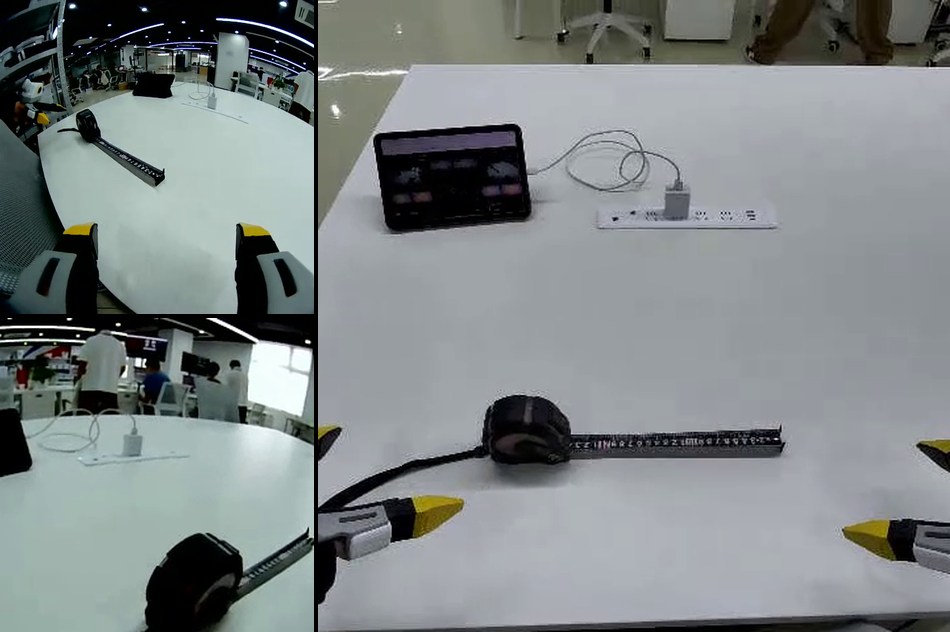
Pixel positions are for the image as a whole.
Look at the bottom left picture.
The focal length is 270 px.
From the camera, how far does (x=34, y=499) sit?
401 mm

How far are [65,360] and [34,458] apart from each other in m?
6.029

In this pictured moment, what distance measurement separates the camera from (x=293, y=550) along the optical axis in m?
0.351

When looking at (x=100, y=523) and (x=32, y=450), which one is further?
(x=32, y=450)

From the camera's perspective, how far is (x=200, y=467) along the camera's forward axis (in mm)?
668

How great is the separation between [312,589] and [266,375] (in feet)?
21.139

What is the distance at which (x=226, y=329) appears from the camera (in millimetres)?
5697

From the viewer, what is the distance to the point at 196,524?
0.400 meters

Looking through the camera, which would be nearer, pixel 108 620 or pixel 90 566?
pixel 108 620

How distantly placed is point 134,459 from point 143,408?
306.0 cm

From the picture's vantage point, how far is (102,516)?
0.379 meters

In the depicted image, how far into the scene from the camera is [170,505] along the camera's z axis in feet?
1.458

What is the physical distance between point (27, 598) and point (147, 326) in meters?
7.419

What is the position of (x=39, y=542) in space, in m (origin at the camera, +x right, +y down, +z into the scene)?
(-0.144, 0.079, 0.303)

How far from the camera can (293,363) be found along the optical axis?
511.5 centimetres

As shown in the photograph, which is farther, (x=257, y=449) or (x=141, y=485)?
(x=257, y=449)

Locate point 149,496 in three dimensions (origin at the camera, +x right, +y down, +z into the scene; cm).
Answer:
(-1.3, 3.7, 46.6)
